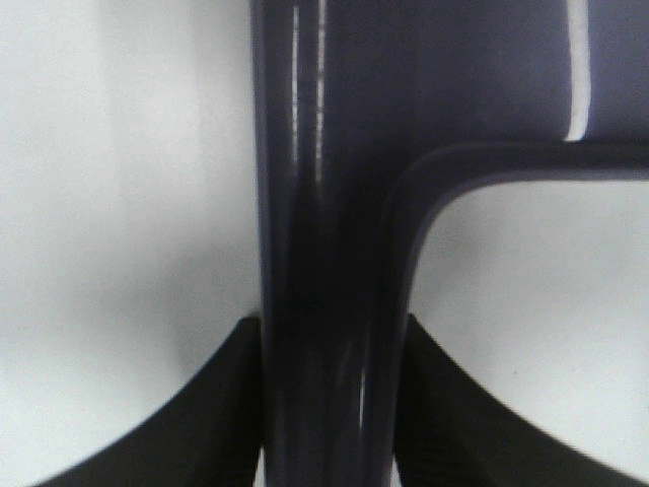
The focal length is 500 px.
sensor-to-dustpan handle @ (x=325, y=304) distance	119 mm.
depth of the point at (x=486, y=88)	108 mm.
estimated depth of the point at (x=250, y=302)	118 mm.
depth at the point at (x=318, y=249)	115 mm.
the point at (x=240, y=301) depth value	118 mm.
lens-to-point at (x=69, y=165) distance	104 mm.
